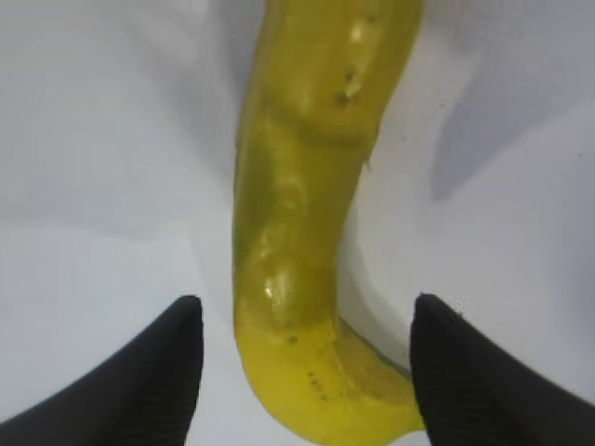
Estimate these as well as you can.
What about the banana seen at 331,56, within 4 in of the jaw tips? Yes.
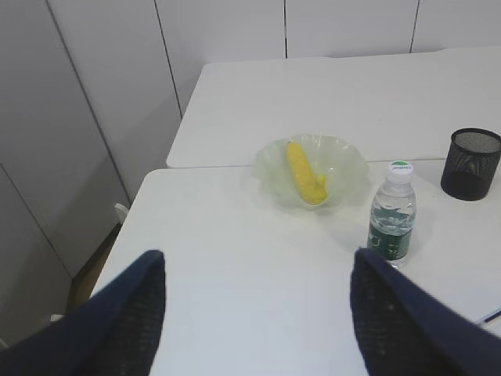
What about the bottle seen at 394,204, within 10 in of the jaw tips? No.
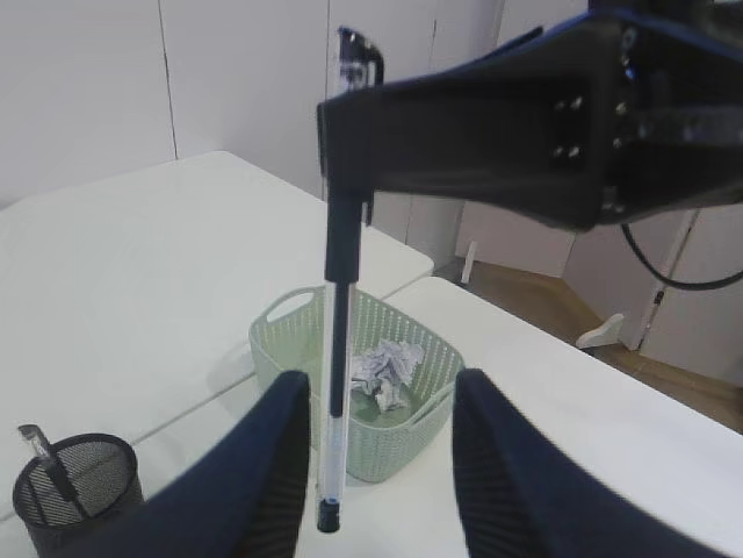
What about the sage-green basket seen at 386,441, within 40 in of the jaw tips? Yes.
